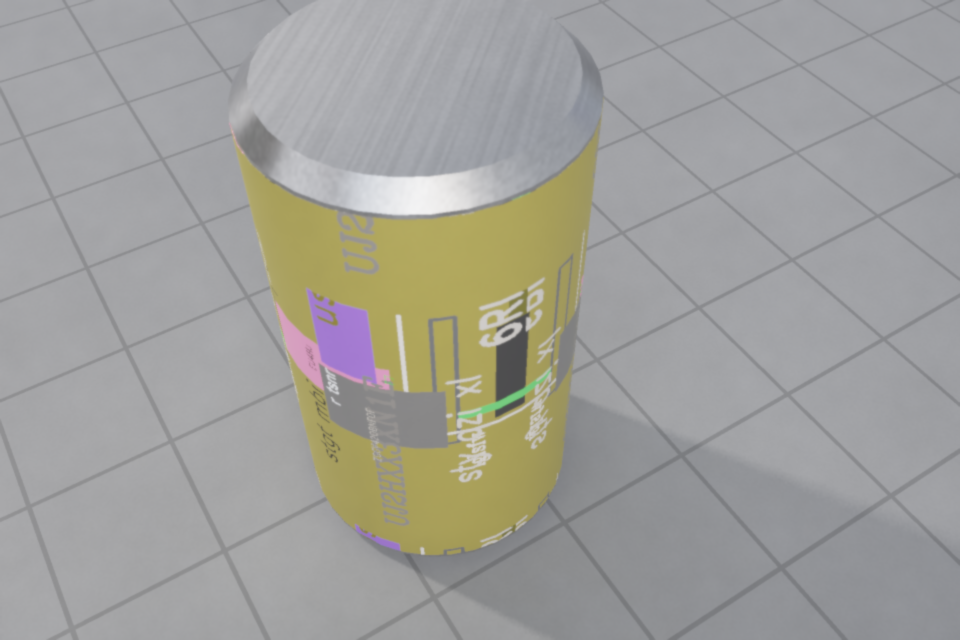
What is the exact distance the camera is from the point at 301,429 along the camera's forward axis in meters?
0.27

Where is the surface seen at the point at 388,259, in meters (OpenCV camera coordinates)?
(-0.015, -0.010, 0.157)

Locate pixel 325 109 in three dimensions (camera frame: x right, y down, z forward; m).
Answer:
(-0.026, -0.035, 0.160)

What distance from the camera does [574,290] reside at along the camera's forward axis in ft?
0.62

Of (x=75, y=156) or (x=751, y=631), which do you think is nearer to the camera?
(x=751, y=631)

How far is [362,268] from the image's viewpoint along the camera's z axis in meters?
0.16

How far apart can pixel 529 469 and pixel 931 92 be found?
245 millimetres

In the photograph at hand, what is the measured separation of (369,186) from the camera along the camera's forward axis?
149 mm

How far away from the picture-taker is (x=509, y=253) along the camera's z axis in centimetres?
16.1

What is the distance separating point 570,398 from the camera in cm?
27.1

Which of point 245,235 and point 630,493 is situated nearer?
point 630,493

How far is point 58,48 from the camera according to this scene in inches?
15.11

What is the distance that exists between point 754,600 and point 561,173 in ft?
0.43

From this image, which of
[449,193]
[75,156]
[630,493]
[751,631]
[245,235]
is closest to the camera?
[449,193]

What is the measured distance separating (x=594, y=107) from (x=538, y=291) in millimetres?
34

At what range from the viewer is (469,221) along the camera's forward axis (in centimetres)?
15.2

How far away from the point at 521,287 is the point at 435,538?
84mm

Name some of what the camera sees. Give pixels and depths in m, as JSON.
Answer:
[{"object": "can", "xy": [425, 251], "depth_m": 0.155}]
